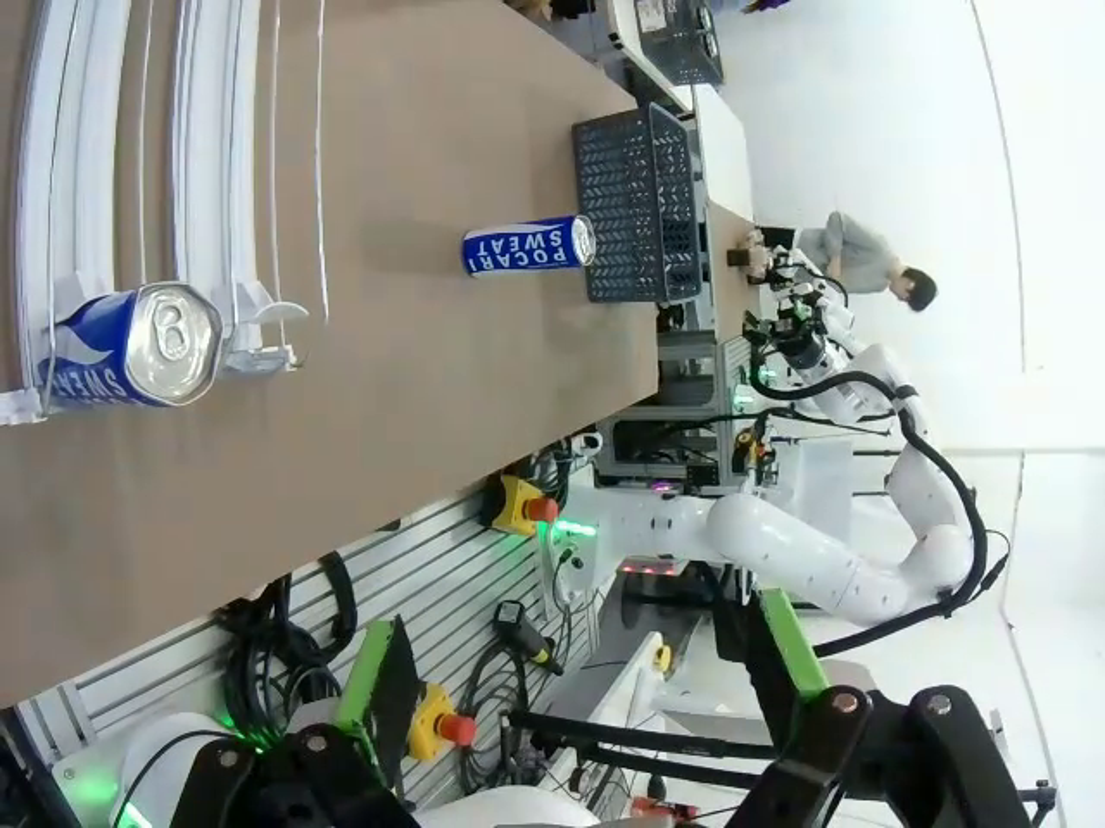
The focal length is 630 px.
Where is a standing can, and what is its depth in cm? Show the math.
Location: (527, 244)
Opposite edges: (461, 251), (595, 240)
Apparent span = sqrt((595 - 461)^2 + (251 - 240)^2) = 134 px
Physical span: about 14.1 cm
Distance = focal length * physical span / apparent span = 630 * 14.1 / 134 = 66.3 cm
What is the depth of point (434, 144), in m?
0.585
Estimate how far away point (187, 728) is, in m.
0.443
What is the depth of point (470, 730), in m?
0.738
